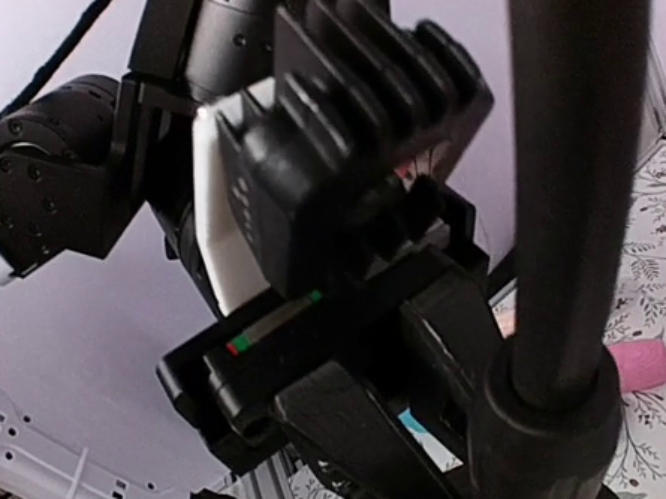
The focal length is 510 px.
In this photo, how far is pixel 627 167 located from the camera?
0.120 ft

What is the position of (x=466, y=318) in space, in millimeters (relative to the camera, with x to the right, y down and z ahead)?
(33, 17, 122)

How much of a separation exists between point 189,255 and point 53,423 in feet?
1.668

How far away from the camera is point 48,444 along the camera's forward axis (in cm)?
31.8

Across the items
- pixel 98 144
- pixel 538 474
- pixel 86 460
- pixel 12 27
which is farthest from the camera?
pixel 12 27

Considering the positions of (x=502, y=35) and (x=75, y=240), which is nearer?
(x=75, y=240)

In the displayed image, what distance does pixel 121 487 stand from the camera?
335 mm

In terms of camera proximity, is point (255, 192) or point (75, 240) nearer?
point (255, 192)

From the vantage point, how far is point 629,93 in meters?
0.032

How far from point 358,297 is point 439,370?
0.090 feet

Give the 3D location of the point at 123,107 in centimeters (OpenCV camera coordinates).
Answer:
(-7.5, -5.0, 16.7)

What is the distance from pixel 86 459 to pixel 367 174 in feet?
1.210

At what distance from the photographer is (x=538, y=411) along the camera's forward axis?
0.190ft

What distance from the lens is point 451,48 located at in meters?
0.060

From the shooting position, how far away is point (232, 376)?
11.7 cm

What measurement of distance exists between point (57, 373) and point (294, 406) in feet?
1.737

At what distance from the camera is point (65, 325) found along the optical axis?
51.3 centimetres

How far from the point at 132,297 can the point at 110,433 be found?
0.614 ft

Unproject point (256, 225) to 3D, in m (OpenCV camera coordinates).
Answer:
(-0.011, -0.003, 0.073)

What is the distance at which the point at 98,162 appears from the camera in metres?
0.175

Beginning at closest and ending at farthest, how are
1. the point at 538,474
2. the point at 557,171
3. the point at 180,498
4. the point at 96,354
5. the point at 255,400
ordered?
the point at 557,171 → the point at 538,474 → the point at 255,400 → the point at 180,498 → the point at 96,354

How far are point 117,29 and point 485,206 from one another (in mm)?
470

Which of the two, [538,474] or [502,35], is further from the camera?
[502,35]
